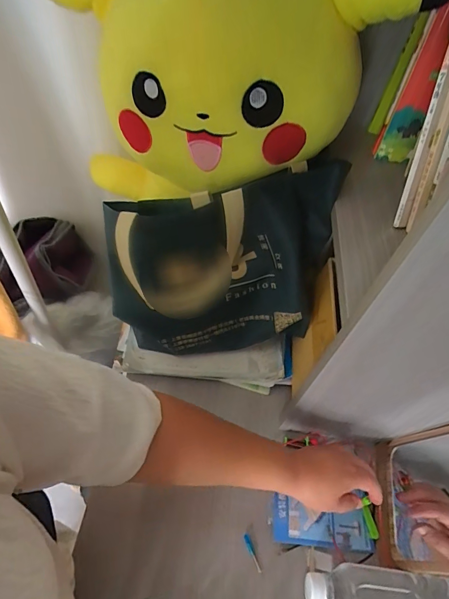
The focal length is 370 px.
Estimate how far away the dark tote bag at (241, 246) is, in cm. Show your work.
Edges: (111, 286), (330, 245)
True size ~ 31.0 cm
Size in the image = sqrt((330 - 111)**2 + (286 - 245)**2) = 223 px
Distance = focal length * true size / size in the image = 370 * 31.0 / 223 = 51.4 cm
